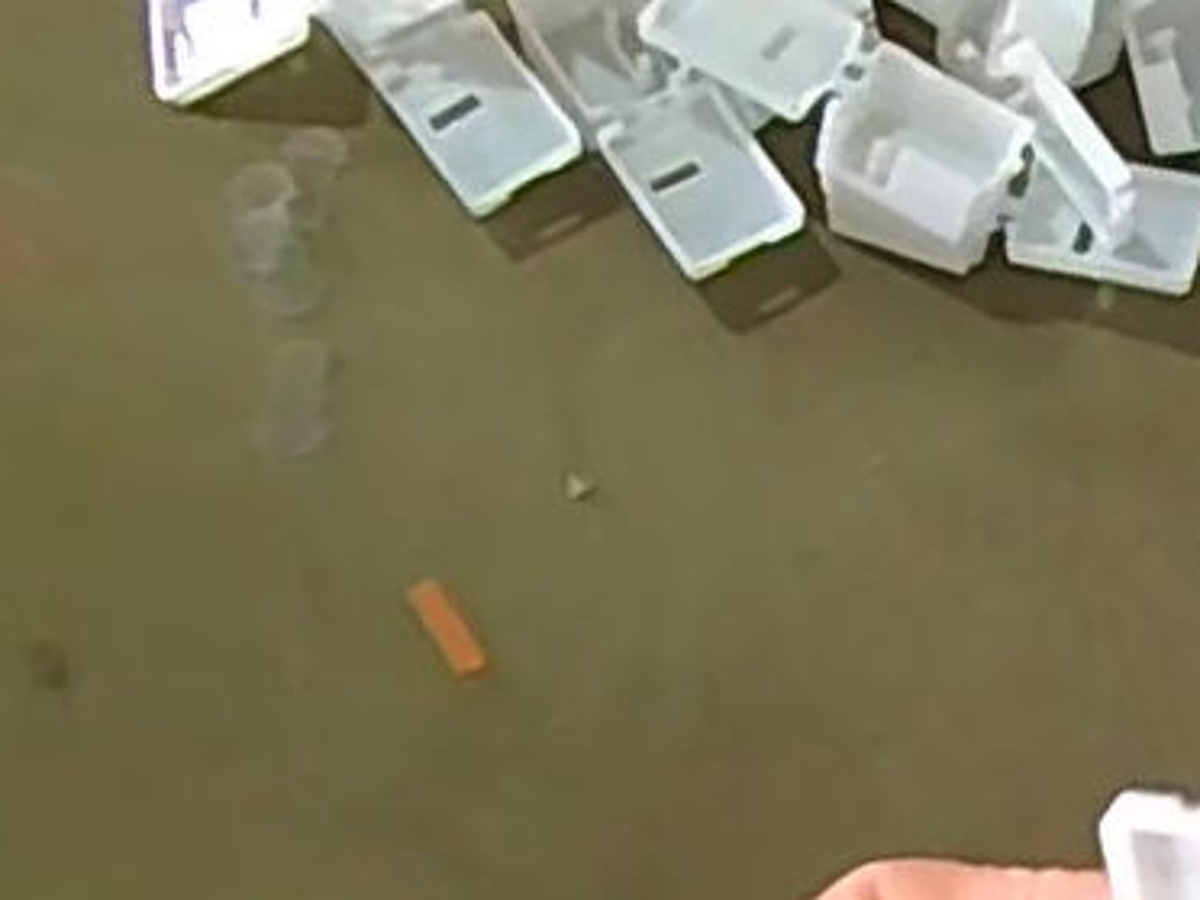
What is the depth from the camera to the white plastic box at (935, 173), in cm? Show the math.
Edge pixels: (821, 122), (1008, 197)
Actual size across the line of sight: about 2.9 cm
Size in the image = sqrt((1008 - 821)^2 + (197 - 122)^2) = 201 px
Focal length: about 2020 px
Distance from the camera = focal length * actual size / size in the image = 2020 * 2.9 / 201 = 29.1 cm
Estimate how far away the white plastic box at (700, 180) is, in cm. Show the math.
Edge pixels: (643, 100), (750, 254)
Actual size across the line of sight: about 2.7 cm
Size in the image = sqrt((750 - 643)^2 + (254 - 100)^2) = 188 px
Distance from the camera = focal length * actual size / size in the image = 2020 * 2.7 / 188 = 29.0 cm
